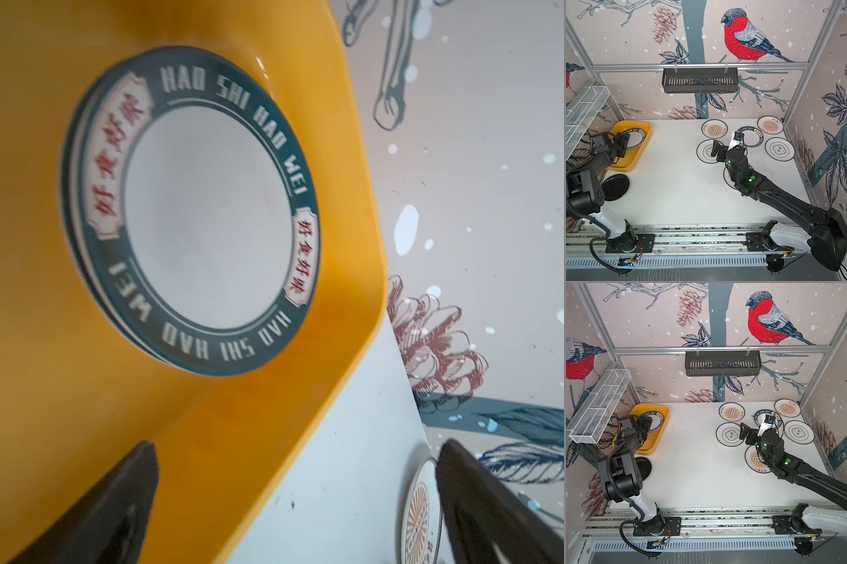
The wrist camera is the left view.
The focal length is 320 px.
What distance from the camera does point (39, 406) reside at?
0.494 ft

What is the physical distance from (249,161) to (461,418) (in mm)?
522

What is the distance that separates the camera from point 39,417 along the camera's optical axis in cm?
15.1

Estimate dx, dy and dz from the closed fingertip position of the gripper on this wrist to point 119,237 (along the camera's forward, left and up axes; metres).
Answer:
(0.054, 0.078, 0.068)

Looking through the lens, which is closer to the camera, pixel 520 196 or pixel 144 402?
pixel 144 402

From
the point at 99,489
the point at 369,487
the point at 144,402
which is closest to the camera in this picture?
the point at 99,489

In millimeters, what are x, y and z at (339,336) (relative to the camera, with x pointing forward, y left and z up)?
(251, -46, -40)

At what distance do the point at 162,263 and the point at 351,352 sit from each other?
0.468ft

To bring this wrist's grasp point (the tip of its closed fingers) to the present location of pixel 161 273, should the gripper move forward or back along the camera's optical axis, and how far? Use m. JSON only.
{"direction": "forward", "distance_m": 0.073}

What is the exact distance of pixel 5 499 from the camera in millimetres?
142

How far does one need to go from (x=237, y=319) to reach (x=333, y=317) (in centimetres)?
9.7

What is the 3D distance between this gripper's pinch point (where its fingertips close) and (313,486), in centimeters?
25.3

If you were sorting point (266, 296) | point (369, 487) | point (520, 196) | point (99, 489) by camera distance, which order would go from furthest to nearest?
point (369, 487)
point (520, 196)
point (266, 296)
point (99, 489)

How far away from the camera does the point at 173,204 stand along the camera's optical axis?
7.06 inches

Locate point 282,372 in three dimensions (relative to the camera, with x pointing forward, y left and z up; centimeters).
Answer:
(22.7, 0.0, -5.9)

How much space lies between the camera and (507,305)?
370mm

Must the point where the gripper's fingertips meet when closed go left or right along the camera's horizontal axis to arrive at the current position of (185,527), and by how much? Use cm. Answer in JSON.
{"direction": "left", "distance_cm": 4.7}

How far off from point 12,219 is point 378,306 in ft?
0.78

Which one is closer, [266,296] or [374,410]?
[266,296]

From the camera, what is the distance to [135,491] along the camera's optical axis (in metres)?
0.08

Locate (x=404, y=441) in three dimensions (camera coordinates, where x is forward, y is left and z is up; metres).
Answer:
(0.478, -0.186, -0.226)

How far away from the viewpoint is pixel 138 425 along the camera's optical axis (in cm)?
18.2

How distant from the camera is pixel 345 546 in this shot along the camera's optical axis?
34.6cm

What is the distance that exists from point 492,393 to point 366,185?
38.9 centimetres

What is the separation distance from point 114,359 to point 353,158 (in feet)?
0.68

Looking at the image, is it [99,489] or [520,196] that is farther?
[520,196]

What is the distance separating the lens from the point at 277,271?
23.7cm
